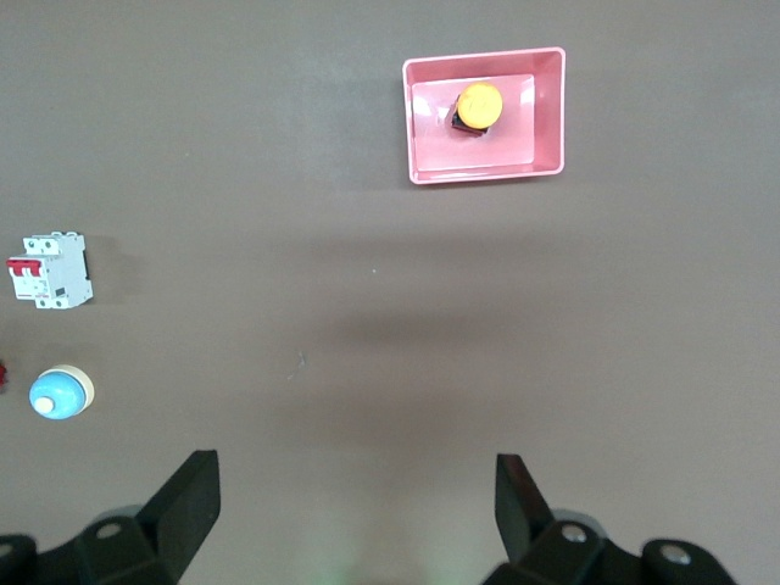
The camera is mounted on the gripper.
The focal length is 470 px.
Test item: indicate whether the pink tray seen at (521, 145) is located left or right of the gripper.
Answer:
right
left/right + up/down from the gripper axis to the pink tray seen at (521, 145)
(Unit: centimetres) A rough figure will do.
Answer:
15 cm to the right, 18 cm up
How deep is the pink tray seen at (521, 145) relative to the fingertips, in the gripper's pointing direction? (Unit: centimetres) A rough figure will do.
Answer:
approximately 35 cm
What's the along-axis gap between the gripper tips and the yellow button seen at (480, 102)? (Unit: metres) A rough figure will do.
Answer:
approximately 0.27 m
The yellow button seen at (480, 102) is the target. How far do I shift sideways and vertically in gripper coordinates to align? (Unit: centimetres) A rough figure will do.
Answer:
9 cm to the right, 20 cm up
